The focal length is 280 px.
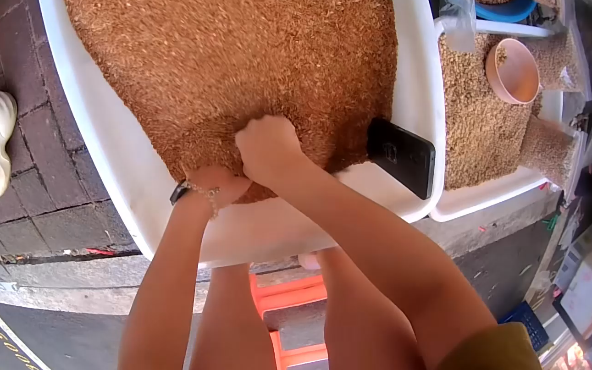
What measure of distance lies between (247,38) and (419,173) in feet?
0.869

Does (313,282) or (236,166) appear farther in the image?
(313,282)

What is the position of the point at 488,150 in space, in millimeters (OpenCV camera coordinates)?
(375, -63, 449)

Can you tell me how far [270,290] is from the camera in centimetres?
70.6

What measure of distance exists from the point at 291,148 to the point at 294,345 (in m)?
0.930

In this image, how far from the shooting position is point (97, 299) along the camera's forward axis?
2.559 ft

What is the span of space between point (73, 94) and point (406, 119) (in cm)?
41.5

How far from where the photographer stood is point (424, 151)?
320mm

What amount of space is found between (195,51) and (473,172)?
49.3 centimetres

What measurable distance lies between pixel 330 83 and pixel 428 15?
16.9 centimetres

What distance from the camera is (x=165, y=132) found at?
1.221 feet

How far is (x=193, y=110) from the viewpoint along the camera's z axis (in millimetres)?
358

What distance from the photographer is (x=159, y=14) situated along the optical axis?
0.764ft

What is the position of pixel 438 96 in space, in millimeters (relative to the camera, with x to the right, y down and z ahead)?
(169, -98, 286)

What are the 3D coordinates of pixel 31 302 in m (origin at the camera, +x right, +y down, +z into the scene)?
(-1.136, 0.548, 0.757)

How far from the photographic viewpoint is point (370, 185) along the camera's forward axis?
41.0 centimetres

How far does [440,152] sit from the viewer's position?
31.5 centimetres

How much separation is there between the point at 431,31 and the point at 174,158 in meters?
0.392

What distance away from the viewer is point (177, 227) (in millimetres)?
304

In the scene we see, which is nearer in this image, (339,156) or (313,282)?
(339,156)
